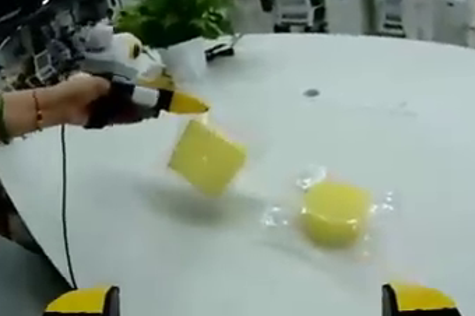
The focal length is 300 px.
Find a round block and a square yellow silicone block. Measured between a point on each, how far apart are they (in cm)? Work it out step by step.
Round block: at (335, 213), depth ≈ 31.4 cm
Square yellow silicone block: at (206, 158), depth ≈ 39.0 cm
Gap in the image plane ≈ 16.5 cm
Depth gap = 39.0 − 31.4 = 7.6 cm
Straight-line distance = √(gap in the image plane² + depth gap²) = √(16.5² + 7.6²) = 18.2 cm
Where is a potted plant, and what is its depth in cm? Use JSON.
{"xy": [173, 18], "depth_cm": 75.4}
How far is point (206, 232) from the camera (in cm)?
37.5
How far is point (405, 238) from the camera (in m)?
0.302
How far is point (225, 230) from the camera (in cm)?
37.4
